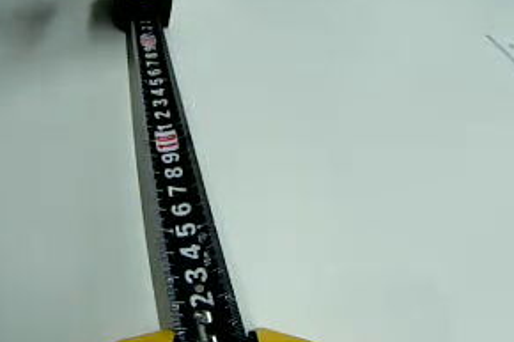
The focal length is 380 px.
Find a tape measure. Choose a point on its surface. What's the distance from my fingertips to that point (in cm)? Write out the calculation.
Where the fingertips would meet: at (227, 318), depth ≈ 12.5 cm
Tape measure: at (188, 266), depth ≈ 12.9 cm
Ahead = object depth - fingertip depth = 12.9 - 12.5 = 0.4 cm
Right of the fingertips ≈ -1.4 cm
Down from the fingertips ≈ -1.9 cm
Straight-line distance = sqrt(ahead^2 + right^2 + down^2) = sqrt(0.4^2 + (-1.4)^2 + (-1.9)^2) = 2.4 cm
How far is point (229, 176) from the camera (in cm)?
17.8
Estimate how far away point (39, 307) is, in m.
0.126
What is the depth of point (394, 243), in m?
0.156
